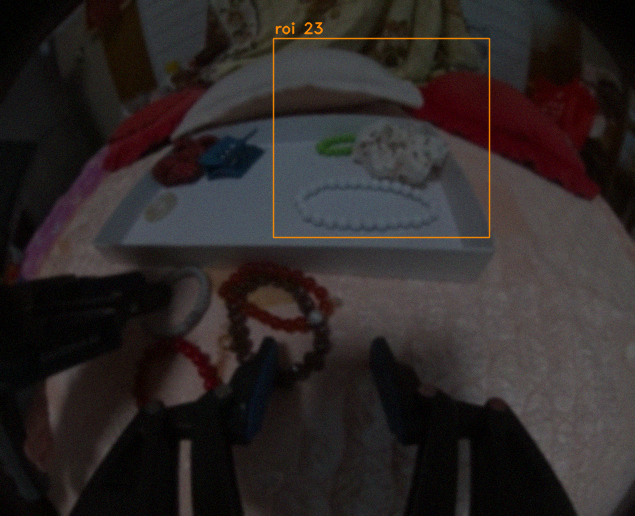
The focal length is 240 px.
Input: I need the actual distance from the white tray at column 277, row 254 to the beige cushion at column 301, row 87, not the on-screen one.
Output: 28.1 cm
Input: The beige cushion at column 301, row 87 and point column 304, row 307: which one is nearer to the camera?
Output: Point column 304, row 307
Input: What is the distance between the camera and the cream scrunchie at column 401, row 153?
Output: 18.4 cm
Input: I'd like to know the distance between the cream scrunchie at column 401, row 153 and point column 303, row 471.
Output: 23.7 cm
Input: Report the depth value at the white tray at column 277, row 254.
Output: 13.8 cm
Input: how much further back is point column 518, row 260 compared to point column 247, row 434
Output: 8.2 cm
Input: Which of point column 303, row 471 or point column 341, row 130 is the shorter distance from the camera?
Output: Point column 303, row 471
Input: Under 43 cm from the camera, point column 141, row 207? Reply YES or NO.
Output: YES
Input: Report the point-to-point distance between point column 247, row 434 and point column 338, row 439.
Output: 5.6 cm
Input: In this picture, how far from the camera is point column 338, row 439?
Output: 10.1 cm
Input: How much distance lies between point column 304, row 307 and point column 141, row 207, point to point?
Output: 24.6 cm
